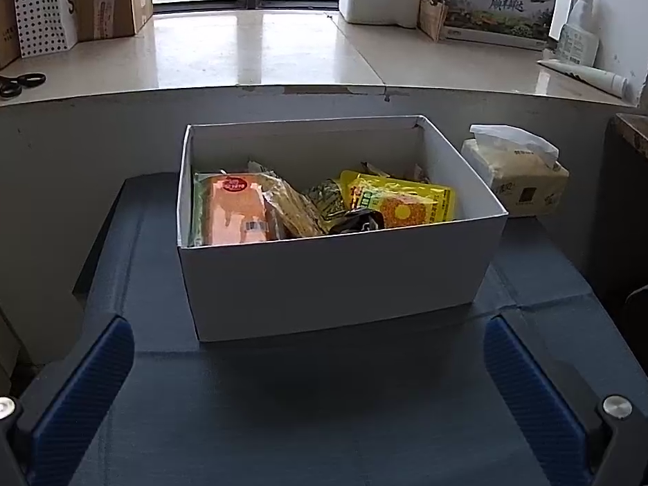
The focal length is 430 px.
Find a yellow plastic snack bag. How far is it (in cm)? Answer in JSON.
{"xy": [403, 201], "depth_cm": 43.7}
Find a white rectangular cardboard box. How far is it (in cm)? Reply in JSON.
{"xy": [339, 280], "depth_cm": 35.4}
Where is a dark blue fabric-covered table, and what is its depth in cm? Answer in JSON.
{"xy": [319, 460], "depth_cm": 28.4}
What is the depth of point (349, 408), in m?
0.325
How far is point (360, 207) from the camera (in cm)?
44.1
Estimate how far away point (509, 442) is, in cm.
29.1
